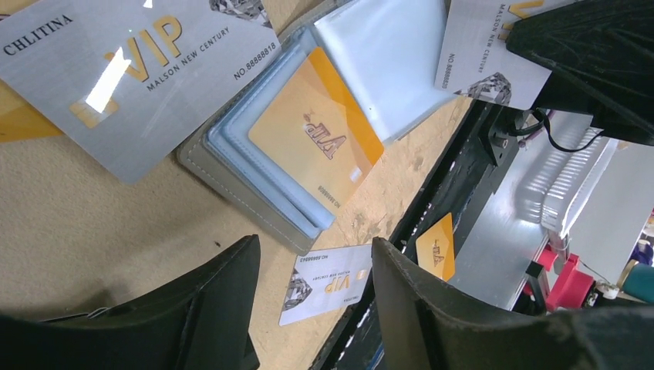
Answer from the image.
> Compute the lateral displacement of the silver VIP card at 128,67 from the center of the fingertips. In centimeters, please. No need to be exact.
Just about 6 centimeters left.
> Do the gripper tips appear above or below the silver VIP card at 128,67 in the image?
In the image, the gripper tips are below the silver VIP card at 128,67.
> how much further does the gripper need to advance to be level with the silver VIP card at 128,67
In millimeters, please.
About 18 millimeters, forward only.
